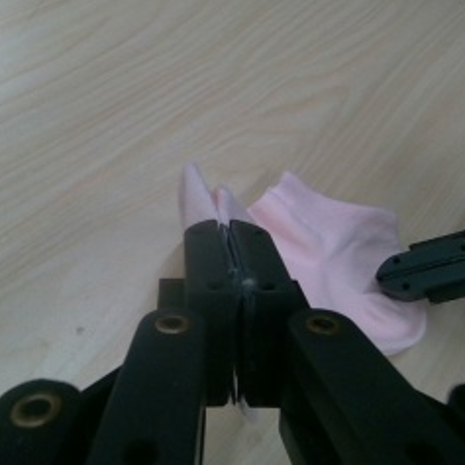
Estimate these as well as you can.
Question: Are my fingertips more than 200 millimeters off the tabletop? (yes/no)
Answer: No

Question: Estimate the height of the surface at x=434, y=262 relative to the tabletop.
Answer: 34 millimeters

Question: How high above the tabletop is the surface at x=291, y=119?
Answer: 0 millimeters

